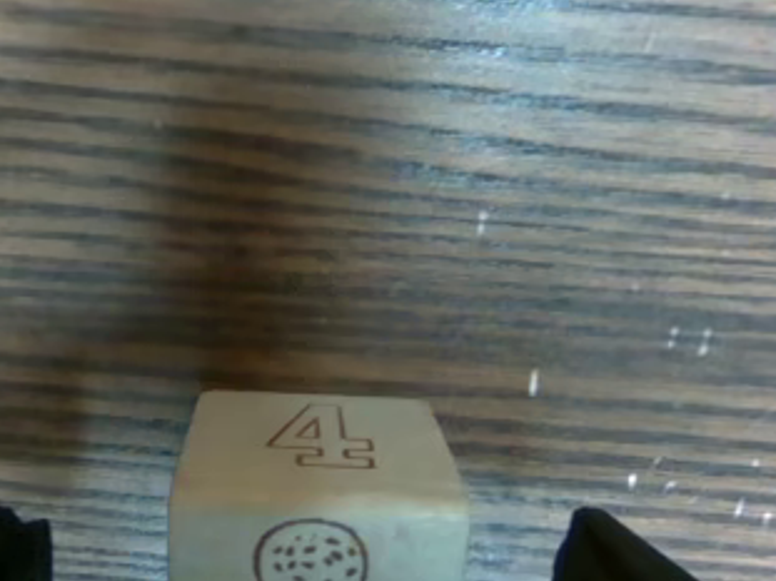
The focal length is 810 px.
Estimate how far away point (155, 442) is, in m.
0.111
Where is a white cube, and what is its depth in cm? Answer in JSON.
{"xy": [315, 494], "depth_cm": 8.1}
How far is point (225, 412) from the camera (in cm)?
9.9
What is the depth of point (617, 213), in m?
0.102
